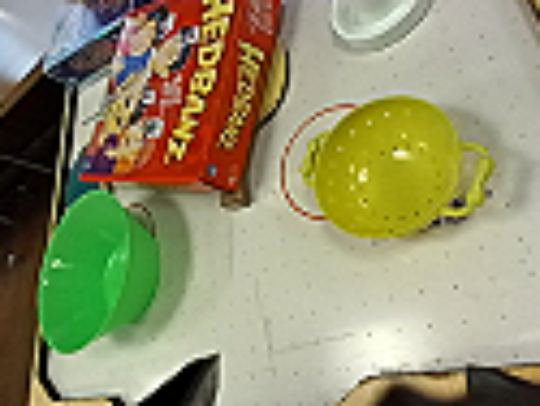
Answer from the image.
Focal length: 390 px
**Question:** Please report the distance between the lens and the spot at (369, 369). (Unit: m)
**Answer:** 0.321 m

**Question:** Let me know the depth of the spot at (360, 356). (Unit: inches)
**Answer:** 12.9 in

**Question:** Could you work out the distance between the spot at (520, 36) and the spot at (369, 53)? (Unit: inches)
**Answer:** 5.6 in

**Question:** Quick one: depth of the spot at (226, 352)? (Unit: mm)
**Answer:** 426 mm

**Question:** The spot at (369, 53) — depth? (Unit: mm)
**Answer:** 406 mm

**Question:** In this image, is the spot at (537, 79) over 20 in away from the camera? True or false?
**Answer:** false

